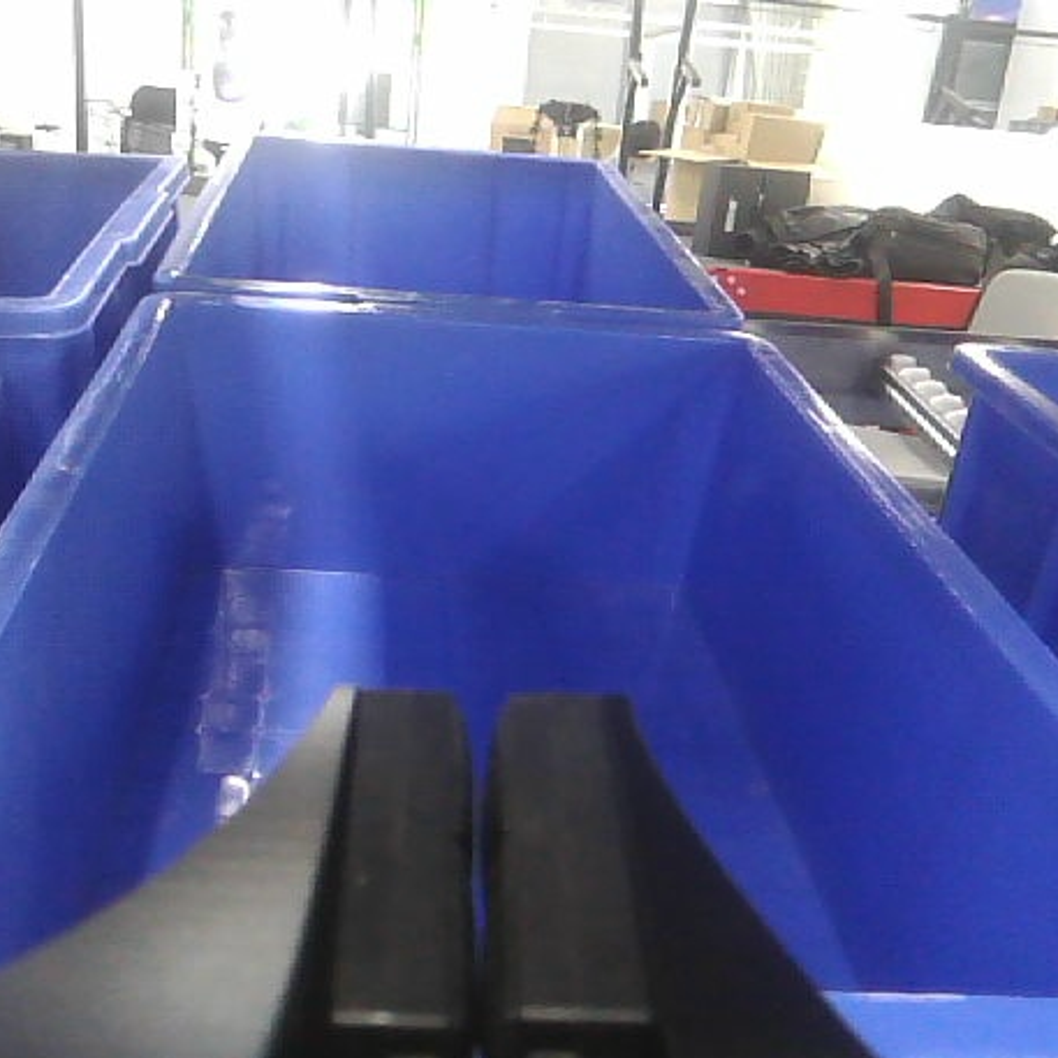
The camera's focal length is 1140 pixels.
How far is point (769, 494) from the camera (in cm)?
59.8
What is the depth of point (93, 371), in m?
0.567
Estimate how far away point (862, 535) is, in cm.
49.3
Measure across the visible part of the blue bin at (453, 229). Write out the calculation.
True span ≈ 34.5 cm
Opposite edges: (198, 211), (678, 245)
Span in the image = √((678 - 198)² + (245 - 211)²) = 481 px
